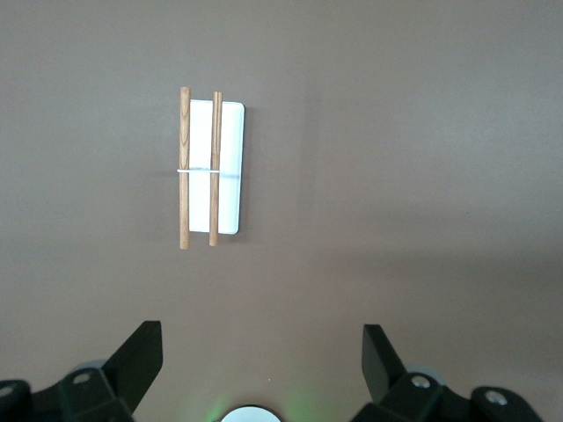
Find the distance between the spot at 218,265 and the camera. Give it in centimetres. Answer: Approx. 66.5 centimetres.
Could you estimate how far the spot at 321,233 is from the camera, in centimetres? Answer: Approx. 64.7 centimetres.
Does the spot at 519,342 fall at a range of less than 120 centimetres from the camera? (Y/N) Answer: Y.
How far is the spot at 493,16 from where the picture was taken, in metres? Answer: Approx. 0.576 metres.
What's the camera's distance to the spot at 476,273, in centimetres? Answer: Approx. 64.6 centimetres.
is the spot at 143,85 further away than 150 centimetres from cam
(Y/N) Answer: N.
